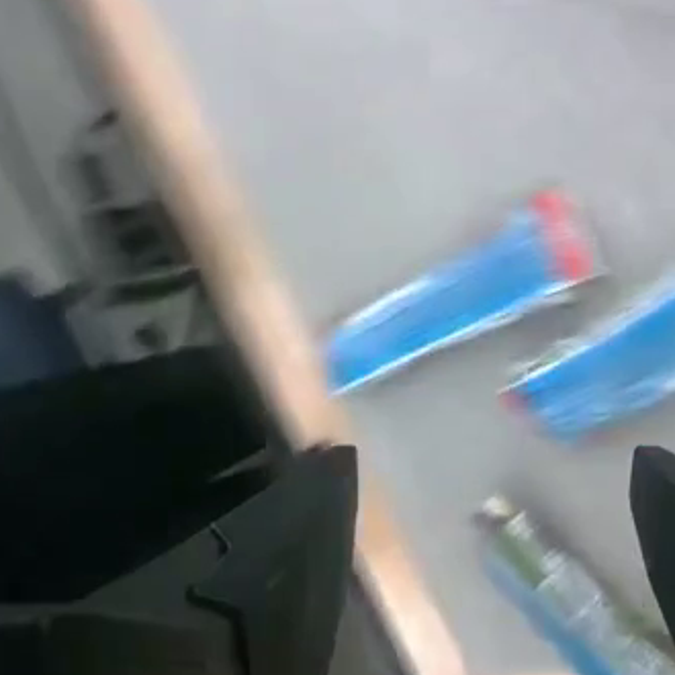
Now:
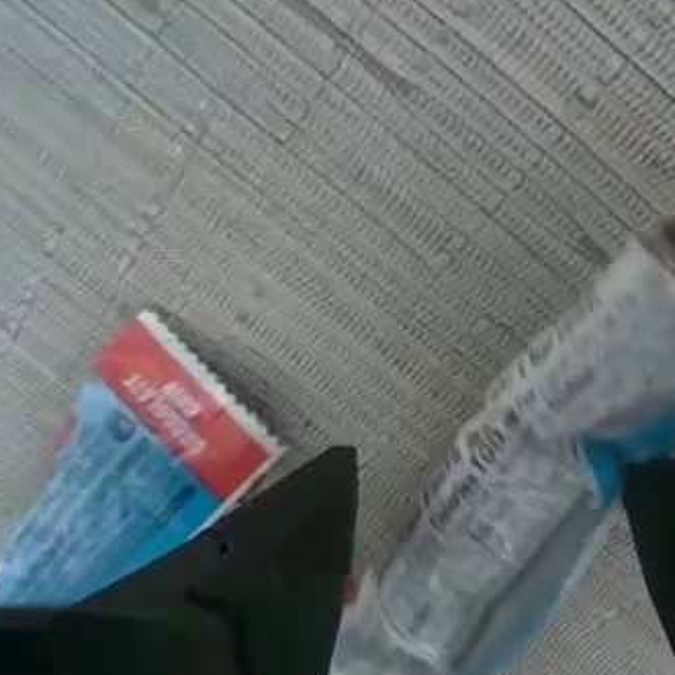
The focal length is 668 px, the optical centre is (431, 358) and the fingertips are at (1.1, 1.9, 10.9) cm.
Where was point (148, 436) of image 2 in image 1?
[538, 242]
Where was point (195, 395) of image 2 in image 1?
[571, 231]
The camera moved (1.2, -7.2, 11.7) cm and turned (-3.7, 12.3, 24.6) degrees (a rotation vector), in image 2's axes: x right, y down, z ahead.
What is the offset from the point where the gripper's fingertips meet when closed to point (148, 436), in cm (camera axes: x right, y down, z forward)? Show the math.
Match in image 1: (538, 242)
Lens distortion: small
Without the rotation = (538, 242) rotated by (3.7, -12.3, -24.6) degrees = (331, 195)
Shift in y = 195 − 436 = -241 px
Pixels from centre = 195 − 358 = -163 px
Depth = (focal length × move down − pixels from centre × move ahead) / shift = (668 × (-7.2) − (-163) × 11.7) / (-241) = (-4809.6 − (-1907.1)) / (-241) = -2902.5 / (-241) = 12.0 cm
Right of the camera = (x − centre x) × depth / focal length = (148 − 431) × 12.0 / 668 = -5.1 cm
Down from the camera = (y − centre y) × depth / focal length = (436 − 358) × 12.0 / 668 = 1.4 cm
From the fingertips = (right, down, depth) − fingertips = (-5.1, 1.4, 12.0) − (1.1, 1.9, 10.9) = (-6.2, -0.5, 1.1) cm
Between the fingers? no
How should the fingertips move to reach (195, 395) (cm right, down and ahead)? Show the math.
Match in image 1: (571, 231)
Lens distortion: small
Without the rotation = (571, 231) rotated by (3.7, -12.3, -24.6) degrees = (356, 172)
Shift in y = 172 − 395 = -223 px
Pixels from centre = 172 − 358 = -186 px
Depth = (focal length × move down − pixels from centre × move ahead) / shift = (668 × (-7.2) − (-186) × 11.7) / (-223) = (-4809.6 − (-2176.2)) / (-223) = -2633.4 / (-223) = 11.8 cm
Right of the camera = (x − centre x) × depth / focal length = (195 − 431) × 11.8 / 668 = -4.2 cm
Down from the camera = (y − centre y) × depth / focal length = (395 − 358) × 11.8 / 668 = 0.7 cm
From the fingertips = (right, down, depth) − fingertips = (-4.2, 0.7, 11.8) − (1.1, 1.9, 10.9) = (-5.3, -1.2, 0.9) cm
Between the fingers? no
